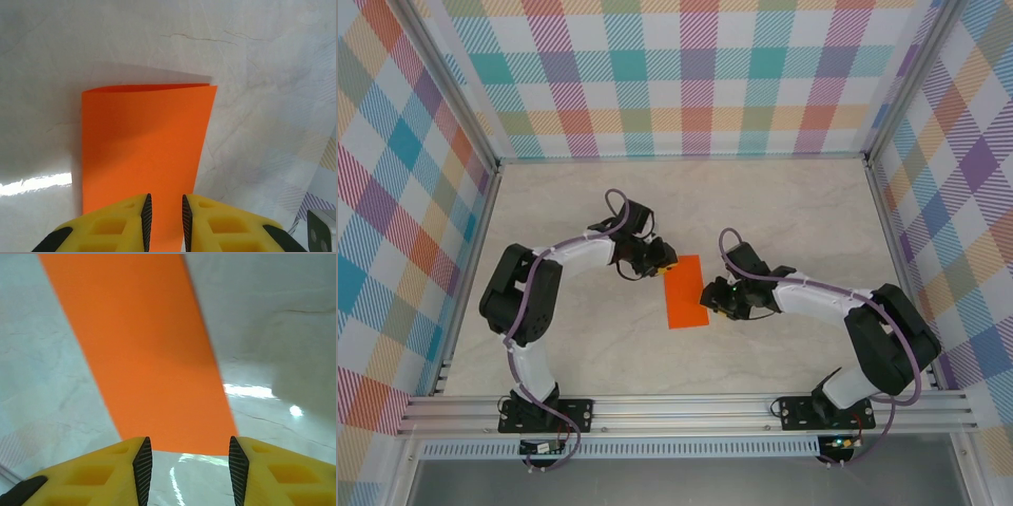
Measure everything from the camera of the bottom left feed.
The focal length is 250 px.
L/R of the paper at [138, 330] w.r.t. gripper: Left
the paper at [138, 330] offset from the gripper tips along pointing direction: 6 cm
